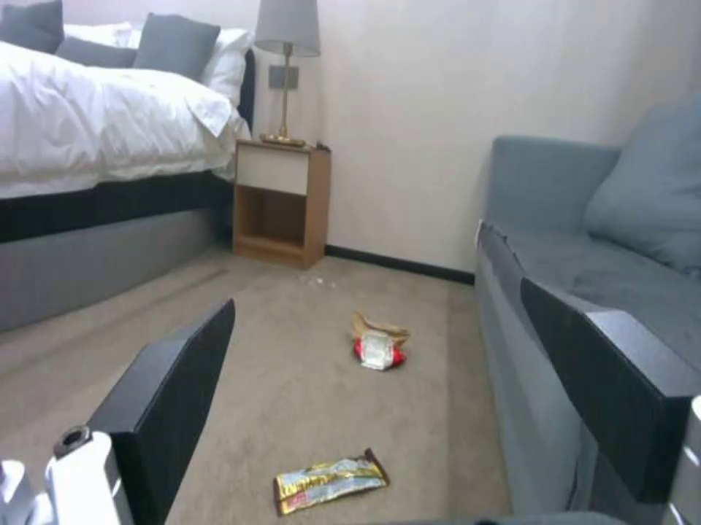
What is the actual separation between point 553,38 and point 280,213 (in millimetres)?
1498

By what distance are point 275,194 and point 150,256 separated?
31.04 inches

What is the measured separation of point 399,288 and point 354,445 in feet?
3.28

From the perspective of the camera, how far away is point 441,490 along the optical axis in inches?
25.92

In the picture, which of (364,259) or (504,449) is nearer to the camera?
(504,449)

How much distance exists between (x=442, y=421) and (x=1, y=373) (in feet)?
3.26

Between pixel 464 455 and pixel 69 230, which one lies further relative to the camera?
pixel 69 230

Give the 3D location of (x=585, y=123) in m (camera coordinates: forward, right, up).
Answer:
(1.652, 1.089, 0.471)

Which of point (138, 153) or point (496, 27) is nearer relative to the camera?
point (138, 153)

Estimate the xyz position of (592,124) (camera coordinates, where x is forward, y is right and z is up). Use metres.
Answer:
(1.645, 1.119, 0.467)

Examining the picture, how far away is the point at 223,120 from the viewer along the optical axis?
4.884 ft

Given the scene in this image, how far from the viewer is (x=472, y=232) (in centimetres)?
184.6

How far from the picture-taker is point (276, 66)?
1.99 metres

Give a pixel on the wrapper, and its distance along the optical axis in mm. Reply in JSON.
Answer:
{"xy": [329, 482], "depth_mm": 624}

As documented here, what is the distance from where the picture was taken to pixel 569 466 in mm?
373

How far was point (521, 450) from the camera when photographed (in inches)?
20.94

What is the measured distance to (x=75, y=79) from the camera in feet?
3.32

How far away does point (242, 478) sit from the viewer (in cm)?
62.6
